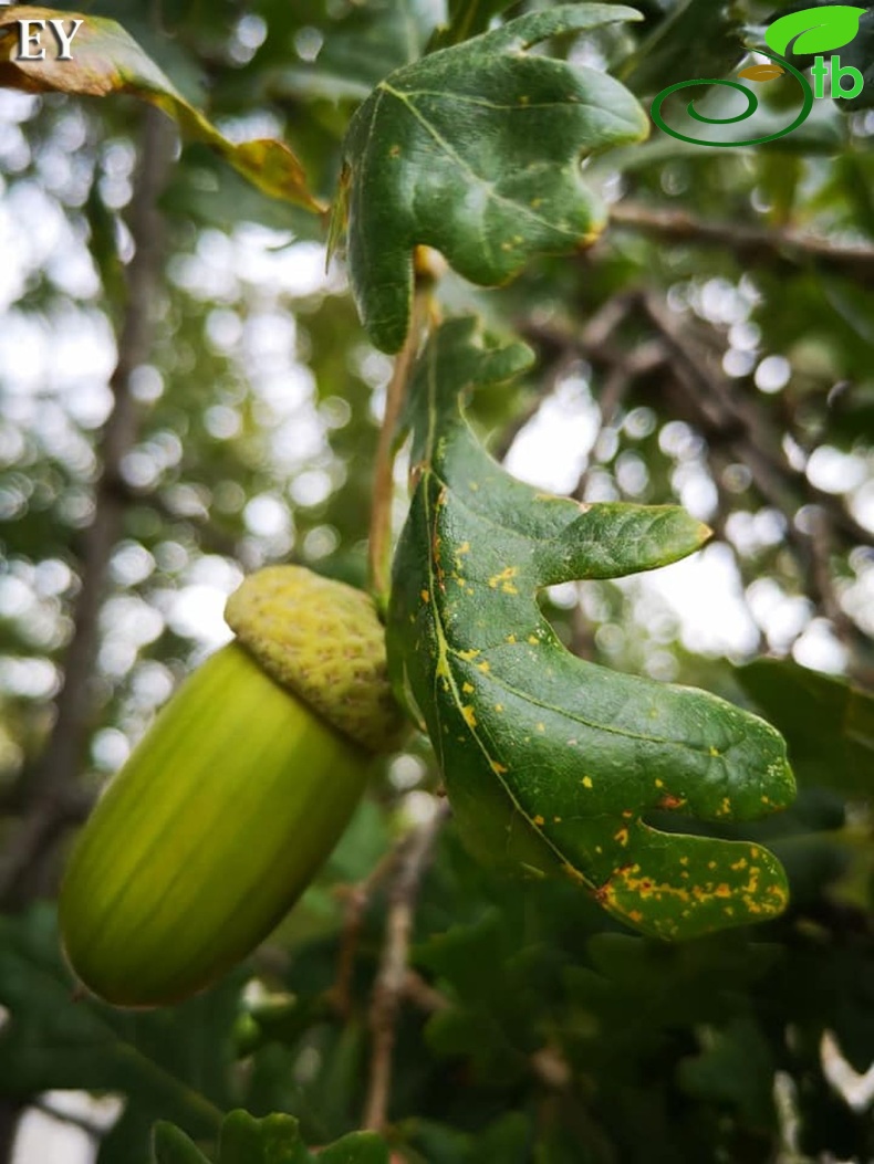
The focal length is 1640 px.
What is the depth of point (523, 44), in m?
0.098
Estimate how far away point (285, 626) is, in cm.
11.5
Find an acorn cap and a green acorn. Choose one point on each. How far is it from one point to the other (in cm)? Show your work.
Acorn cap: pixel (321, 650), depth ≈ 11.3 cm
Green acorn: pixel (231, 793), depth ≈ 10.8 cm
Difference in the image plane ≈ 1.1 cm
Depth difference = 11.3 − 10.8 = 0.5 cm
Distance = √(difference in the image plane² + depth difference²) = √(1.1² + 0.5²) = 1.2 cm
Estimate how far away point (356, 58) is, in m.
0.142
